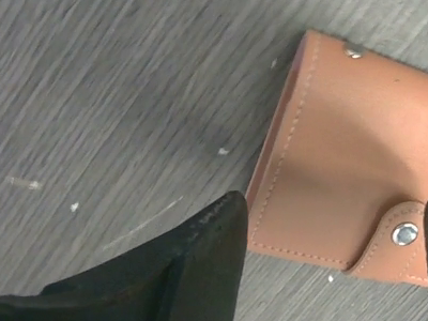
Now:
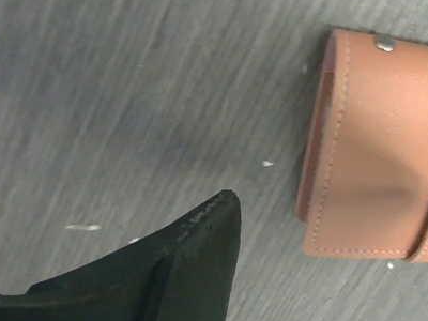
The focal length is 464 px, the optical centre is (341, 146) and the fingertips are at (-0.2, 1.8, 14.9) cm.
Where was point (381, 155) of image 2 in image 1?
[333, 158]
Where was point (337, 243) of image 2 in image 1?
[278, 242]
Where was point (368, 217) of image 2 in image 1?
[313, 221]
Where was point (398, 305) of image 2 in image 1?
out of view
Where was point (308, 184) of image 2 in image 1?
[259, 178]
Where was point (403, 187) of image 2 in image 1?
[351, 196]
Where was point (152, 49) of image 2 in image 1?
[126, 17]
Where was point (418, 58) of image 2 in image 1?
[384, 70]
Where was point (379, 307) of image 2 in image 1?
[313, 320]
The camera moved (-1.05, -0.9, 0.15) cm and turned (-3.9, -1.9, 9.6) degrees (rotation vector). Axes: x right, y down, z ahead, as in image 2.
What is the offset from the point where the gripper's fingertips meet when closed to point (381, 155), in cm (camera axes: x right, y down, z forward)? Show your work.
Same point in image 1: (333, 158)
Lens distortion: small
Corrected for the turn = (333, 158) rotated by (3.9, 1.9, -9.6) degrees = (348, 126)
Shift in x = 348 − 381 = -33 px
Pixels from centre = 348 − 341 = 7 px
Depth = (focal length × move right − pixels from centre × move ahead) ÷ shift = (464 × (-1.05) − 7 × 0.15) ÷ (-33) = (-487.2 − 1.05) ÷ (-33) = -488.25 ÷ (-33) = 14.8 cm
Right of the camera = (x − centre x) × depth ÷ focal length = (381 − 341) × 14.8 ÷ 464 = 1.3 cm
Down from the camera = (y − centre y) × depth ÷ focal length = (155 − 146) × 14.8 ÷ 464 = 0.3 cm
Offset = (right, down, depth) − fingertips = (1.3, 0.3, 14.8) − (-0.2, 1.8, 14.9) = (1.5, -1.5, -0.1) cm
Would the fingertips close on that exact spot? maybe
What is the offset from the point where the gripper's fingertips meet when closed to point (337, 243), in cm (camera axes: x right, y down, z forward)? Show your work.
Same point in image 1: (278, 242)
Lens distortion: small
Corrected for the turn = (278, 242) rotated by (3.9, 1.9, -9.6) degrees = (308, 217)
Shift in x = 308 − 337 = -29 px
Pixels from centre = 308 − 341 = -33 px
Depth = (focal length × move right − pixels from centre × move ahead) ÷ shift = (464 × (-1.05) − (-33) × 0.15) ÷ (-29) = (-487.2 − (-4.95)) ÷ (-29) = -482.25 ÷ (-29) = 16.6 cm
Right of the camera = (x − centre x) × depth ÷ focal length = (337 − 341) × 16.6 ÷ 464 = -0.1 cm
Down from the camera = (y − centre y) × depth ÷ focal length = (243 − 146) × 16.6 ÷ 464 = 3.5 cm
Offset = (right, down, depth) − fingertips = (-0.1, 3.5, 16.6) − (-0.2, 1.8, 14.9) = (0.1, 1.7, 1.7) cm
Would the fingertips close on that exact spot? no
